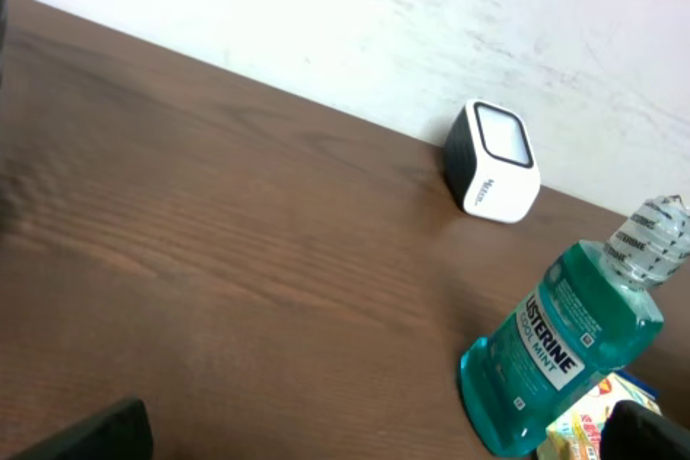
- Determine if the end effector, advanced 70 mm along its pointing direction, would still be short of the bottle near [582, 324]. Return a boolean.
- true
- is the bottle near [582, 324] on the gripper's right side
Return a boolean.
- true
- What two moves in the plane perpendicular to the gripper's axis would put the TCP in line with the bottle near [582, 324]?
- right by 108 mm / down by 65 mm
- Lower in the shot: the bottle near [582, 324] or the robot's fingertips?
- the robot's fingertips
